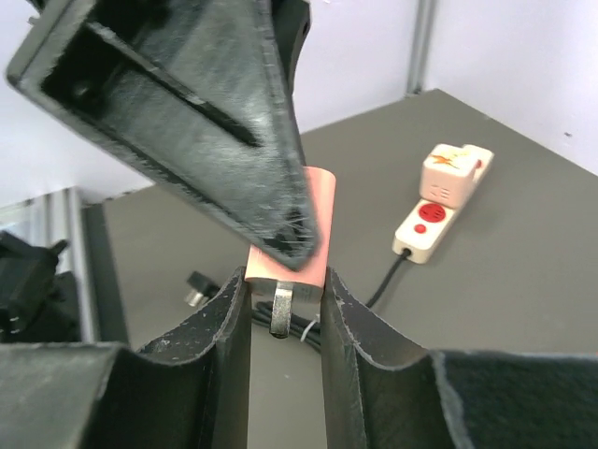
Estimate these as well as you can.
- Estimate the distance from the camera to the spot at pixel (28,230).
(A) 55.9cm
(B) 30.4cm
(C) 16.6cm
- (A)
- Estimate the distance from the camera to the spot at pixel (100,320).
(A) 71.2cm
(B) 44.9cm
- (B)
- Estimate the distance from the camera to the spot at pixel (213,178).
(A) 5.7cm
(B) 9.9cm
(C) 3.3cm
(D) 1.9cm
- (B)
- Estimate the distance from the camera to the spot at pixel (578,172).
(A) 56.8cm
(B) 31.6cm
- (A)
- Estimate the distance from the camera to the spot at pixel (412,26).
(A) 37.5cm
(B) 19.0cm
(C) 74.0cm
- (C)
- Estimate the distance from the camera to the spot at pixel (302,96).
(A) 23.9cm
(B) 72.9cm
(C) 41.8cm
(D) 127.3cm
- (B)
